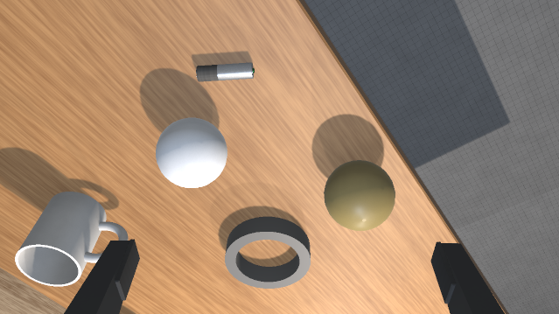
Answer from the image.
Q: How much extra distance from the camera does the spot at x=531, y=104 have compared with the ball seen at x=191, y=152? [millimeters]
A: 1058
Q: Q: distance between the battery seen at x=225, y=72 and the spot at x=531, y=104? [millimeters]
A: 1370
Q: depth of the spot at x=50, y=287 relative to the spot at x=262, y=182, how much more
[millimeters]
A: 115
